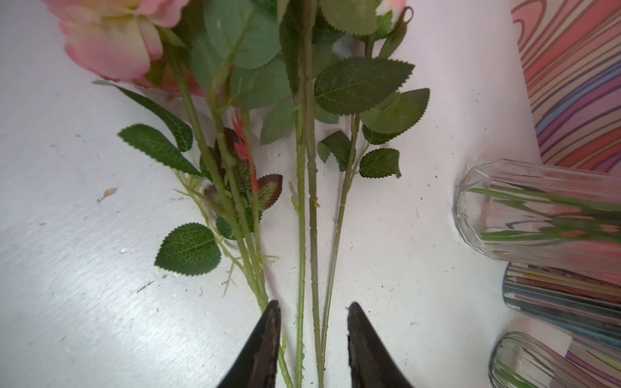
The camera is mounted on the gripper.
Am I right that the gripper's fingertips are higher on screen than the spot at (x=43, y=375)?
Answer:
Yes.
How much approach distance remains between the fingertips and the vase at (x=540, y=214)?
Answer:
Roughly 0.113 meters.
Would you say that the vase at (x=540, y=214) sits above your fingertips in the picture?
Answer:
Yes.
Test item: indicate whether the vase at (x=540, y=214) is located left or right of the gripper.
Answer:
Pretty sure it's right.
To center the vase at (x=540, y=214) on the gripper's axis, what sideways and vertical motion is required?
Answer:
Shift 0.219 meters to the right and 0.025 meters down.
